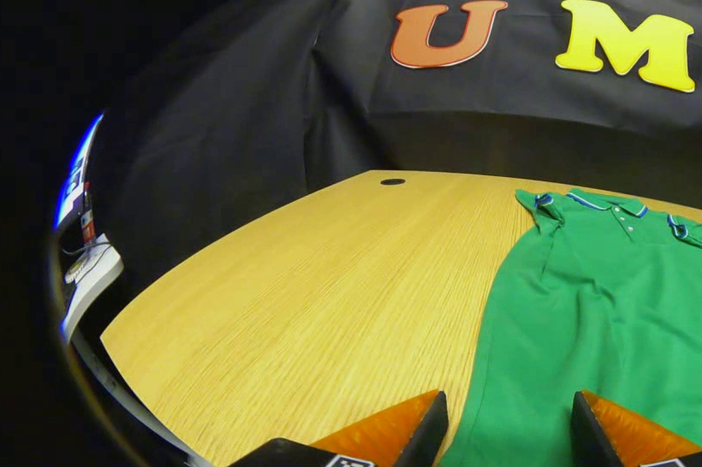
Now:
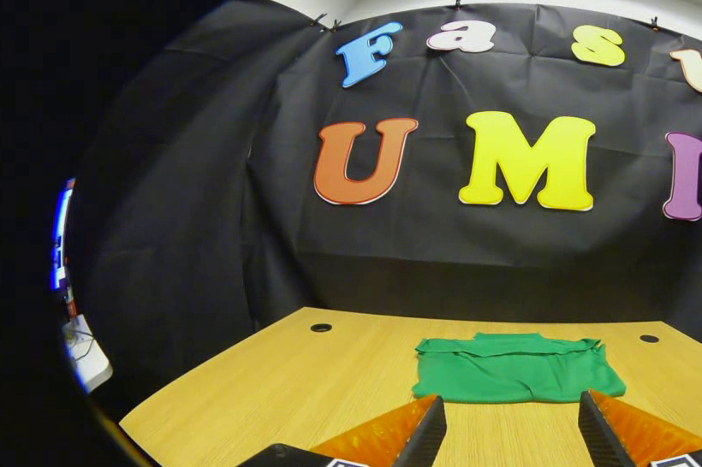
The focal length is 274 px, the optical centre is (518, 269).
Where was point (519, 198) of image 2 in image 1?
[619, 70]
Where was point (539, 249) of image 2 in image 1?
[642, 118]
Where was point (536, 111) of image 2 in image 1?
[632, 6]
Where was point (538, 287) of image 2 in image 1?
[637, 158]
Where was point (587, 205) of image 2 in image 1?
[689, 88]
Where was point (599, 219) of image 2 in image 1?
[700, 103]
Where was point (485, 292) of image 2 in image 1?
[581, 156]
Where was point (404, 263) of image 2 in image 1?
[493, 121]
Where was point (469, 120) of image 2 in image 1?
[564, 3]
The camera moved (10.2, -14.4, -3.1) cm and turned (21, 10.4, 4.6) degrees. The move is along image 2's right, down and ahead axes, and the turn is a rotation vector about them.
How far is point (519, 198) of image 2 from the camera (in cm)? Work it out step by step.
Same point in image 1: (619, 70)
Lens distortion: too large to triangulate
Estimated depth ≈ 64.0 cm
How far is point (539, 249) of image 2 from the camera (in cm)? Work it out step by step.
Same point in image 1: (642, 118)
Lens distortion: too large to triangulate
Estimated depth ≈ 67.9 cm
